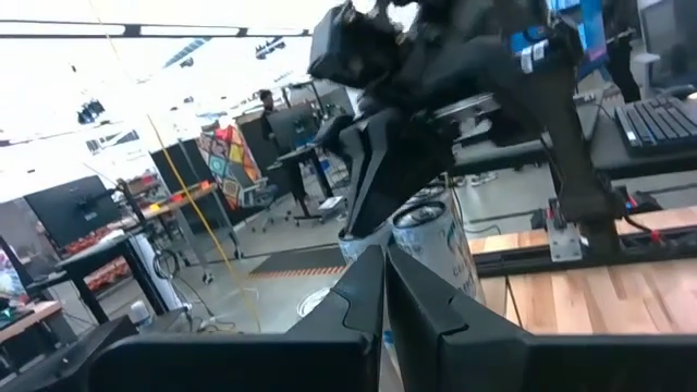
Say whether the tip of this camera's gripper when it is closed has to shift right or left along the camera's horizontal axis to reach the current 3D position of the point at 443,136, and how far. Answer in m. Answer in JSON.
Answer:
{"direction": "right", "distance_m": 0.047}

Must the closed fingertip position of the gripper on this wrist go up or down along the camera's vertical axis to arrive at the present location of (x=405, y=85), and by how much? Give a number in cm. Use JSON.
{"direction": "up", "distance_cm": 8.9}

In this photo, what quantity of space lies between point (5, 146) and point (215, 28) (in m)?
2.37

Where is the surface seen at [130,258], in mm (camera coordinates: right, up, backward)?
(-1876, -503, -2962)

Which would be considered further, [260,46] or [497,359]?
[260,46]

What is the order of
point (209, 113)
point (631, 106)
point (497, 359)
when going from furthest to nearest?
1. point (209, 113)
2. point (631, 106)
3. point (497, 359)

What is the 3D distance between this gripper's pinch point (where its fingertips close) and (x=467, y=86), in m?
0.11

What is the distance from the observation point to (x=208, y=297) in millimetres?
3431

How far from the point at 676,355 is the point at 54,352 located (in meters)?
2.83

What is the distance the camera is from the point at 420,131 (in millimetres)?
212

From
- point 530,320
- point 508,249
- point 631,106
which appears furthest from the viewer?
point 631,106

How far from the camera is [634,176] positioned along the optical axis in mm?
824

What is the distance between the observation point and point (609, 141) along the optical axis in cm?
96.2

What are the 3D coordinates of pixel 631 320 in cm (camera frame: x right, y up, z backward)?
(39.4, -17.1, -49.2)

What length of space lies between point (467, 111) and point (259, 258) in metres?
4.08

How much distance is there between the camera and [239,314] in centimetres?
289.0

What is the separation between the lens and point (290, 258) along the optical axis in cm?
370.4

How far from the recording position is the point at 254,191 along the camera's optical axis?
5.12 metres

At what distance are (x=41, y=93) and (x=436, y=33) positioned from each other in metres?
4.87

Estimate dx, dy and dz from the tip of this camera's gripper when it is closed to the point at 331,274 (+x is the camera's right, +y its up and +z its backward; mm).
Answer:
(-178, -617, -2860)

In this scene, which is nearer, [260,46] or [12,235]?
[12,235]

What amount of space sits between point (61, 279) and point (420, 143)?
3305mm

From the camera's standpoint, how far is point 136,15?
2.68 meters

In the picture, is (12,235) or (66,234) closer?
(66,234)

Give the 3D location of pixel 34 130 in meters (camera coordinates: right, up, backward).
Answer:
(-3.289, 0.717, -3.616)

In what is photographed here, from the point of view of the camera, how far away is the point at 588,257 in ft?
2.06

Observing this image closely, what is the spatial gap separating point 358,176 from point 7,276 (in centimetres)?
403.4
